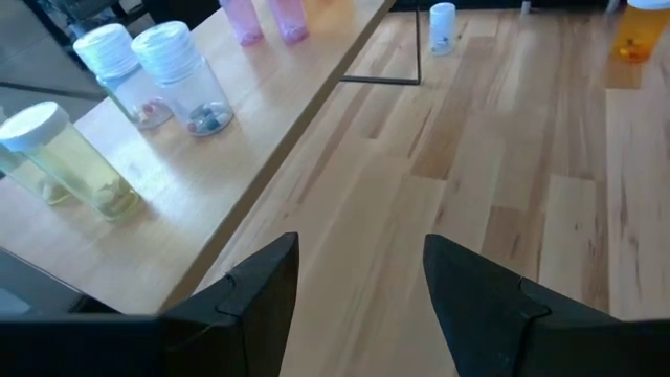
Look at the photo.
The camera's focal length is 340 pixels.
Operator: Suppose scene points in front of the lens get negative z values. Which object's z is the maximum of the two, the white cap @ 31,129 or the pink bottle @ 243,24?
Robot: The white cap
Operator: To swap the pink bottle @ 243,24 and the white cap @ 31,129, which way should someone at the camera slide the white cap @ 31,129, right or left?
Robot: Right
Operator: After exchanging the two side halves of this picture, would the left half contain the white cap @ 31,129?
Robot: No
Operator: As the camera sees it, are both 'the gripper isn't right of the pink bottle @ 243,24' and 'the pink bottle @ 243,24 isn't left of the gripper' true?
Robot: No
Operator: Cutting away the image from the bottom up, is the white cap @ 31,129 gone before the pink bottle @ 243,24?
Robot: Yes
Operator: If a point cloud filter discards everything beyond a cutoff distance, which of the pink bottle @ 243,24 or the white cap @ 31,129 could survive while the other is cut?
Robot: The white cap
